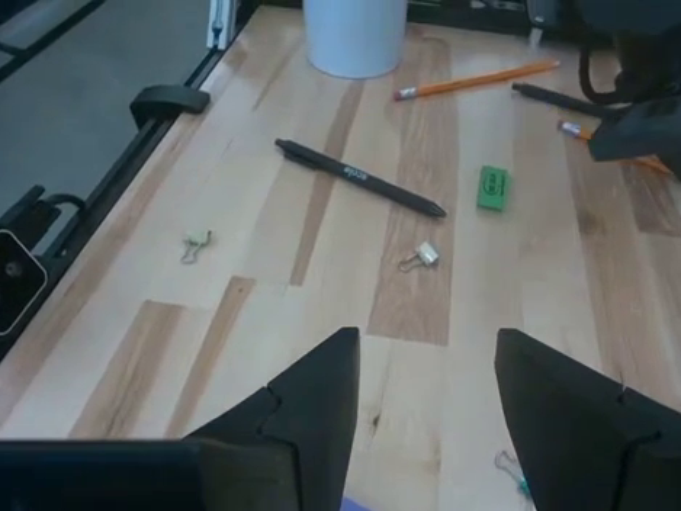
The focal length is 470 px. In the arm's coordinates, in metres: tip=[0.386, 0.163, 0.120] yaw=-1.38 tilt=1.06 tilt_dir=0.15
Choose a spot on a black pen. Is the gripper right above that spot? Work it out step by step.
Black pen: pixel (298, 153)
Spot straight below the gripper: (386, 497)
Gap right in the picture ≈ -0.068 m
Gap up in the picture ≈ 0.237 m
Picture right, in the arm's axes = (cos(yaw), sin(yaw)) = (cos(-1.38), sin(-1.38)) = (0.190, -0.982)
Picture up, in the arm's axes = (-sin(yaw), cos(yaw)) = (0.982, 0.190)
Move = gap right * picture right + gap up * picture up = -0.068 * (0.190, -0.982) + 0.237 * (0.982, 0.190) = (0.220, 0.112) m
Target = tip + move = (0.386, 0.163) + (0.220, 0.112) = (0.606, 0.275) m
Length of the move = sqrt(0.220^2 + 0.112^2) = 0.247 m
Lined up (within 0.02 m)? 0.247 >= 0.02, so no
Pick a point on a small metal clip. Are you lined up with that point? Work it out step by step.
Small metal clip: pixel (423, 259)
Spot straight below the gripper: (386, 497)
Gap right in the picture ≈ 0.023 m
Gap up in the picture ≈ 0.142 m
Picture right, in the arm's axes = (cos(yaw), sin(yaw)) = (cos(-1.38), sin(-1.38)) = (0.190, -0.982)
Picture up, in the arm's axes = (-sin(yaw), cos(yaw)) = (0.982, 0.190)
Move = gap right * picture right + gap up * picture up = 0.023 * (0.190, -0.982) + 0.142 * (0.982, 0.190) = (0.144, 0.004) m
Target = tip + move = (0.386, 0.163) + (0.144, 0.004) = (0.530, 0.167) m
Length of the move = sqrt(0.144^2 + 0.004^2) = 0.144 m
Lined up (within 0.02 m)? 0.144 >= 0.02, so no
